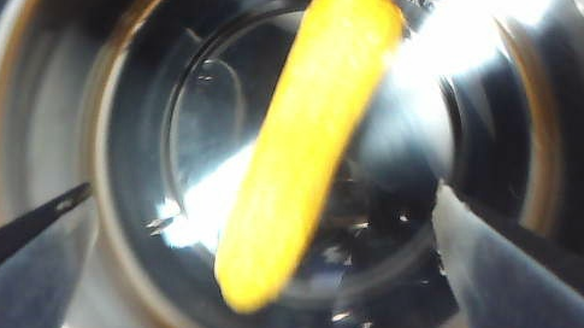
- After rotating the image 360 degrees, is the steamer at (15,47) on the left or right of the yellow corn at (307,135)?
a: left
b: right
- a
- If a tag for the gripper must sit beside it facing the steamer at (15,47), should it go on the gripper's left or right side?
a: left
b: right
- a
